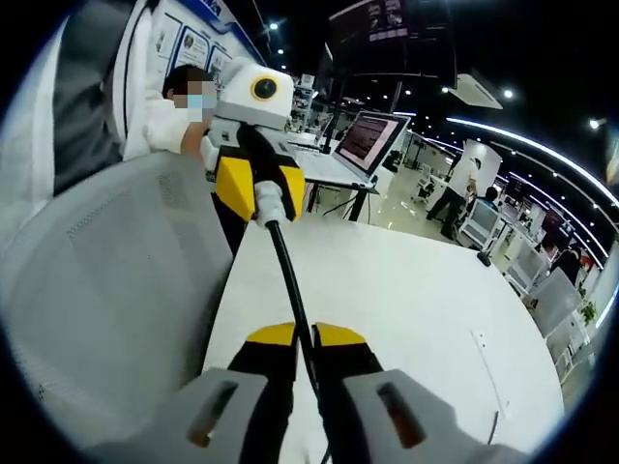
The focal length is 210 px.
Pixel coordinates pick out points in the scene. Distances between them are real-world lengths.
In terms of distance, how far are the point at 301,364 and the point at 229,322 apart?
0.126 metres

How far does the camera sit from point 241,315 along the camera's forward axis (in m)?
0.294

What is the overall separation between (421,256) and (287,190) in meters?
0.613

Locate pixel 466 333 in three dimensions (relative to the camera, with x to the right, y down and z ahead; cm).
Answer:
(38.4, 24.7, 33.8)

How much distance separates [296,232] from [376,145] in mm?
366

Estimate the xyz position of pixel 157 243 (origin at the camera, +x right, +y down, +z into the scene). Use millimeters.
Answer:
(-204, 14, 218)

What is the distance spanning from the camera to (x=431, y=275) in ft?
1.721

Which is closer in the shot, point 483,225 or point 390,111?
point 390,111

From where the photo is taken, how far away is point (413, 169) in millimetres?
4880

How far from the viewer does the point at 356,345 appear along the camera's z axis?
0.083 m

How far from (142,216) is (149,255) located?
5.2 cm

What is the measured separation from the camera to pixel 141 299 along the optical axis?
17.6 centimetres

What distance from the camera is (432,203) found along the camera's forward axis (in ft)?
11.359

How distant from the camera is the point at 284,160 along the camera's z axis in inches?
6.31

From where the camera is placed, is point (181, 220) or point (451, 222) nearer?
point (181, 220)

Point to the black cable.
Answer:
(291,280)

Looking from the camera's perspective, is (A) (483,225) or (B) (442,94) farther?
(B) (442,94)

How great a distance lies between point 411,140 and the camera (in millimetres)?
4749
